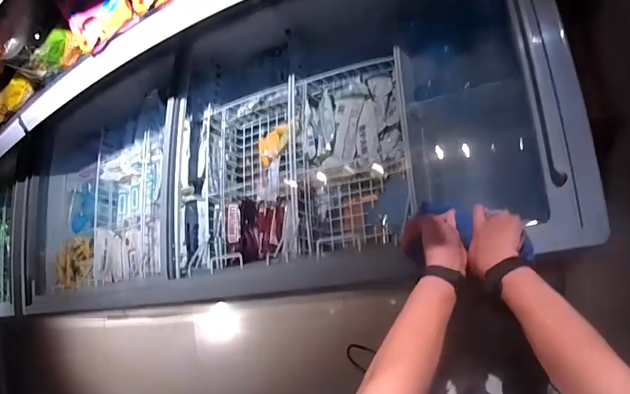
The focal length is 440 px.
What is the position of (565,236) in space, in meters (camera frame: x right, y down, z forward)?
(0.385, 0.060, 0.601)

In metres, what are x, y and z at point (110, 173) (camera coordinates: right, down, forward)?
(-0.789, -0.097, 1.533)

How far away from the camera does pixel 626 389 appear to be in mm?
259

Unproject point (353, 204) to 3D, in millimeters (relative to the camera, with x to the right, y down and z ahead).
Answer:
(99, 20, 1127)

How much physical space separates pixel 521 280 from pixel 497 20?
83.3 centimetres

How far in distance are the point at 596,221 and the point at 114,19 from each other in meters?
0.925

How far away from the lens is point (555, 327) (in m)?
0.346

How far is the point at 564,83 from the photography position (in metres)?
0.643

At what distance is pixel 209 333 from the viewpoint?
1.820 meters

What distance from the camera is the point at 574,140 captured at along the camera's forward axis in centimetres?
62.0

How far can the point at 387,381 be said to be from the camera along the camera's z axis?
0.346 metres

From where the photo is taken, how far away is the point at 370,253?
2.761ft

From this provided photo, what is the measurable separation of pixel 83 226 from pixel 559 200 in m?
1.694

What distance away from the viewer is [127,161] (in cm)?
148.2

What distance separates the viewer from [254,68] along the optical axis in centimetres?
127.9
